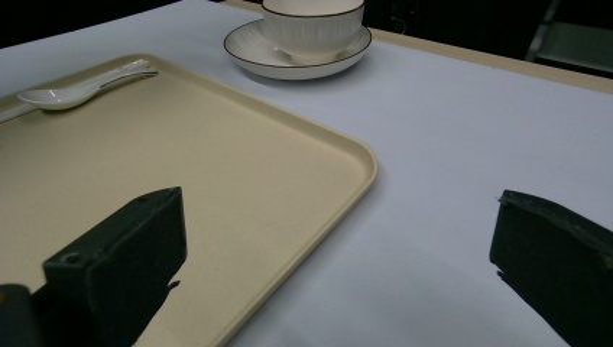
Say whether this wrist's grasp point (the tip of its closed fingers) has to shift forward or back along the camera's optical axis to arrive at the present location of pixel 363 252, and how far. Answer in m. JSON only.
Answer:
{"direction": "forward", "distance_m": 0.086}

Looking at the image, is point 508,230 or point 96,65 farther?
point 96,65

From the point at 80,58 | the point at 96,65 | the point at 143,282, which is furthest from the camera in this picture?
the point at 80,58

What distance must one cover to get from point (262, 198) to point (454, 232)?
0.133 meters

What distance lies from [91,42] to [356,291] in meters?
0.540

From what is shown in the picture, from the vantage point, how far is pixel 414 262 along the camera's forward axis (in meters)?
0.191

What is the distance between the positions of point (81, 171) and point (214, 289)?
0.172 meters

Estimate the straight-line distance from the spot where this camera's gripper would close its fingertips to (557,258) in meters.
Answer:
0.065

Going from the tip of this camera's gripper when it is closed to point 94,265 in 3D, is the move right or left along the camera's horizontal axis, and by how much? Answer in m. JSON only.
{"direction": "left", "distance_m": 0.047}

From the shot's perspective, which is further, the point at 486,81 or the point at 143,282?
the point at 486,81

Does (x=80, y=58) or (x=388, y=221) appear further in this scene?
(x=80, y=58)

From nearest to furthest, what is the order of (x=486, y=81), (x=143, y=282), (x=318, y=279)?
(x=143, y=282), (x=318, y=279), (x=486, y=81)

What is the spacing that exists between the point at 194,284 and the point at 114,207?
9.7 centimetres

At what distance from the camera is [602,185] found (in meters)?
0.226

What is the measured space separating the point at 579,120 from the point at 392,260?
0.245 metres

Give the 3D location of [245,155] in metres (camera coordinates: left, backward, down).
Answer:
(0.051, -0.266, -0.016)

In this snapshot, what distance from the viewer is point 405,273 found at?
18.6cm

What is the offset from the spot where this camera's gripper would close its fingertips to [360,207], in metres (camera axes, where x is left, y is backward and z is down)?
(-0.031, -0.112, 0.015)

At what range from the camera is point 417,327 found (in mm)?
163

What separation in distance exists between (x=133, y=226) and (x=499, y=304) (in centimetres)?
18.5

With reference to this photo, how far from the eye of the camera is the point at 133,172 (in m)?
0.258

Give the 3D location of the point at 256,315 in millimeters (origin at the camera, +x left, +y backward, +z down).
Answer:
(27, -173, 78)

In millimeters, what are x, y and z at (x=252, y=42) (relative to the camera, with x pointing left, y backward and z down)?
(70, -412, -174)

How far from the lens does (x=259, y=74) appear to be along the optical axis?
13.93 inches

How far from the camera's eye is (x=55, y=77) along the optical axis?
0.395m

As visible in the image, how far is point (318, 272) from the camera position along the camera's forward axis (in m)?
0.190

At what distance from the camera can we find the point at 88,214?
0.748 feet
